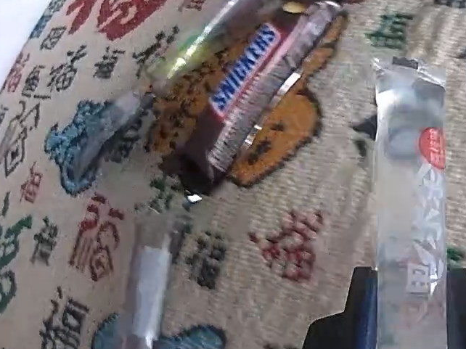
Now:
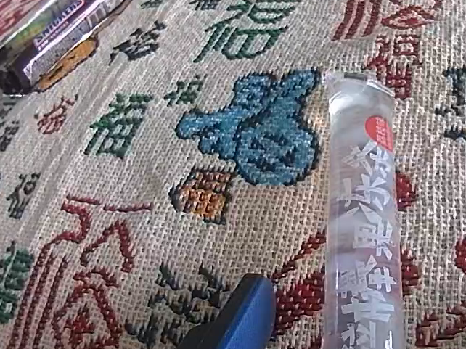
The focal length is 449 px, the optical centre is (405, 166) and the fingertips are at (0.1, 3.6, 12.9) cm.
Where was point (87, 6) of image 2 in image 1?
[284, 40]
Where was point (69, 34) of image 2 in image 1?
[264, 87]
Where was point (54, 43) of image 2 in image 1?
[245, 107]
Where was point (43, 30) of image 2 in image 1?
[220, 81]
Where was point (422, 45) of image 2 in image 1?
out of view
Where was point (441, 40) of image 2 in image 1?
out of view
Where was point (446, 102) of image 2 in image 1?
out of view
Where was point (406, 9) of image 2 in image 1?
out of view
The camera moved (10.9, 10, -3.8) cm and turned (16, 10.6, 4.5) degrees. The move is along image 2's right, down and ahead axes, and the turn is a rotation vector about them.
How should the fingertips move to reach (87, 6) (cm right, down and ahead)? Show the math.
Match in image 1: (284, 40)
Lens distortion: too large to triangulate
Depth: about 20.8 cm
Right of the camera: about -19.1 cm
Down from the camera: about -9.6 cm
From the fingertips = (right, down, depth) - fingertips = (-19.1, -9.6, 20.8) - (0.1, 3.6, 12.9) = (-19.2, -13.2, 7.9) cm
Between the fingers? no
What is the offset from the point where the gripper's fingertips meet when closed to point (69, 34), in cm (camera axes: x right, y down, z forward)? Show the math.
Match in image 1: (264, 87)
Lens distortion: too large to triangulate
Depth: about 20.1 cm
Right of the camera: about -19.8 cm
Down from the camera: about -7.8 cm
From the fingertips = (right, down, depth) - fingertips = (-19.8, -7.8, 20.1) - (0.1, 3.6, 12.9) = (-19.9, -11.4, 7.2) cm
Between the fingers? no
